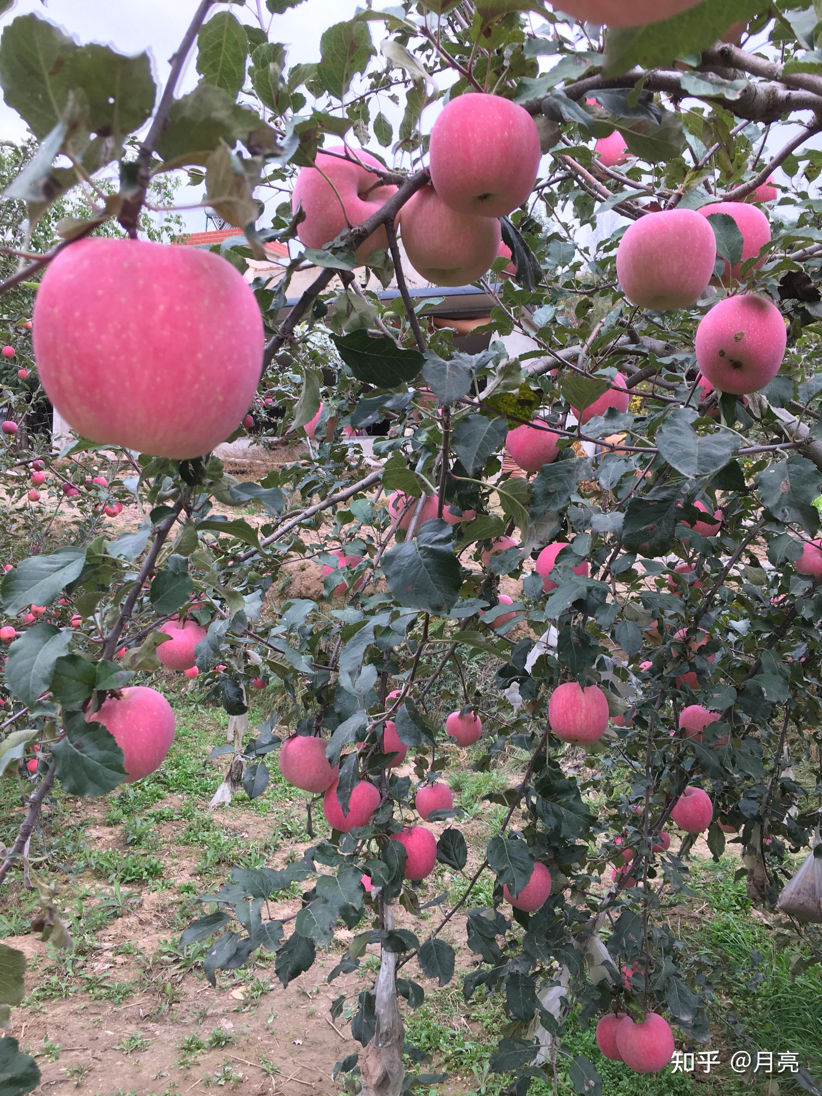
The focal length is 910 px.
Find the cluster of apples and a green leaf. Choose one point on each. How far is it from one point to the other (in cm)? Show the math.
Cluster of apples: pixel (445, 204), depth ≈ 66.2 cm
Green leaf: pixel (425, 569), depth ≈ 70.8 cm
Difference across the image ≈ 26.7 cm
Depth difference = 70.8 − 66.2 = 4.6 cm
Total distance = √(difference across the image² + depth difference²) = √(26.7² + 4.6²) = 27.1 cm
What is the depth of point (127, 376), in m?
0.49
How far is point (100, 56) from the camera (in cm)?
44.0
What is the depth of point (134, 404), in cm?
49.9
